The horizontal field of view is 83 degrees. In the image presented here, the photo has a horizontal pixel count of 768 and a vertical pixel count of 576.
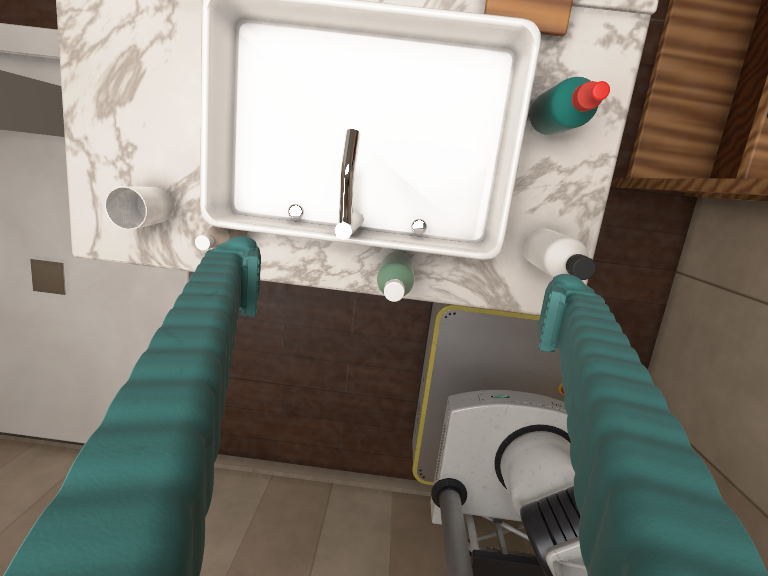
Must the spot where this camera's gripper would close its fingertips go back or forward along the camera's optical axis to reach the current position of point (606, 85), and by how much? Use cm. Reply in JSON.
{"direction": "forward", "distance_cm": 22.8}

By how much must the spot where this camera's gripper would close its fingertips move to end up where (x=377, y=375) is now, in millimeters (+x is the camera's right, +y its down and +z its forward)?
(-37, 346, 1427)

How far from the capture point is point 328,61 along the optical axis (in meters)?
0.718

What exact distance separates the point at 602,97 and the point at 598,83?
1.7 centimetres

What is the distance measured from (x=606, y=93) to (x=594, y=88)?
0.016 meters

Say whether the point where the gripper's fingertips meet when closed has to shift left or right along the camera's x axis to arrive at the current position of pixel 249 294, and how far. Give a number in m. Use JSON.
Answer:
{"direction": "left", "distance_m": 0.093}

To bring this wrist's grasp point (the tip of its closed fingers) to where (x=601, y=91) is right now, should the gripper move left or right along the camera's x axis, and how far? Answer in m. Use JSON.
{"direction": "right", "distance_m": 0.253}

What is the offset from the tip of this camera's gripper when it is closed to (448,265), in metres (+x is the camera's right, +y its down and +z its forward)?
(0.106, -0.041, 0.496)

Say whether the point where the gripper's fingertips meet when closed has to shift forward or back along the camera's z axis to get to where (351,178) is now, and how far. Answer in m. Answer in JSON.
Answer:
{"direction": "forward", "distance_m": 0.267}

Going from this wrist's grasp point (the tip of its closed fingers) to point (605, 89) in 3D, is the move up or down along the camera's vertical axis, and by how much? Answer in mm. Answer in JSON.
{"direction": "up", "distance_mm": 242}

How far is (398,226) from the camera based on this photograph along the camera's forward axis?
778 mm

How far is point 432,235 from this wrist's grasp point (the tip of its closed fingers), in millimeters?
490

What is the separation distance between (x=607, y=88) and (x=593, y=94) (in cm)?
1.7

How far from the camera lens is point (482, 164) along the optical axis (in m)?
0.745

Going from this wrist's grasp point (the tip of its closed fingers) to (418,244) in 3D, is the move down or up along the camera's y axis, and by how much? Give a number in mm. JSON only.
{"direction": "up", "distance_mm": 68}

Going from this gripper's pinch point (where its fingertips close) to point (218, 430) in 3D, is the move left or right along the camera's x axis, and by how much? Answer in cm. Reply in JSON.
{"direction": "left", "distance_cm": 5.9}

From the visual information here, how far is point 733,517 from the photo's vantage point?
8.2 centimetres

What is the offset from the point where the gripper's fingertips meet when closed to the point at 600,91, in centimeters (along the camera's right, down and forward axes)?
(25.2, -24.0, 23.0)

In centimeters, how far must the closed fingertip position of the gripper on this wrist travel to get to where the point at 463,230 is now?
49.9

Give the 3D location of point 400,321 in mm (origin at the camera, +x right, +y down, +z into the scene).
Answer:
(63, 128, 1670)
